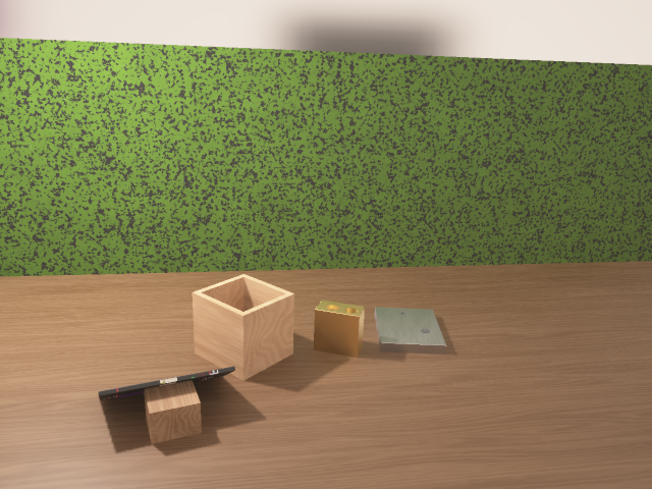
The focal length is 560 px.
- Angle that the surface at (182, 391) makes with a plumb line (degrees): 90 degrees
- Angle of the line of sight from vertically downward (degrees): 71 degrees
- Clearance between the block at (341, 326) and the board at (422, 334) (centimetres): 2.5cm
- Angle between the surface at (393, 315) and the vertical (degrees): 90 degrees
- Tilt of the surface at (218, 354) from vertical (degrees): 0 degrees
